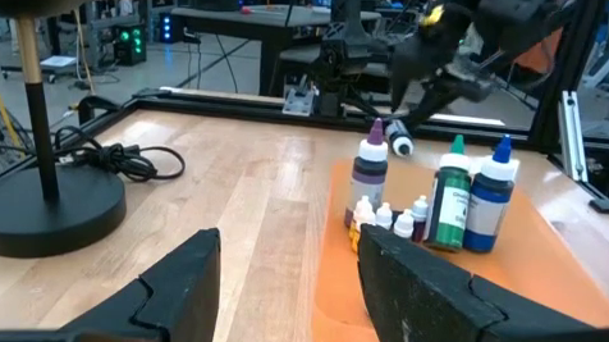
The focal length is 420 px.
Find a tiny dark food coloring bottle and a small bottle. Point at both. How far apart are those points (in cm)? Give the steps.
Tiny dark food coloring bottle: at (453, 183), depth ≈ 39.9 cm
Small bottle: at (493, 185), depth ≈ 38.5 cm
Offset across the image ≈ 3.1 cm
Depth offset = 39.9 - 38.5 = 1.4 cm
Straight-line distance = √(offset across the image² + depth offset²) = √(3.1² + 1.4²) = 3.4 cm
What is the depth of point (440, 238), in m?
0.390
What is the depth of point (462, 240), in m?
0.394
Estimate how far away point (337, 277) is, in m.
0.375
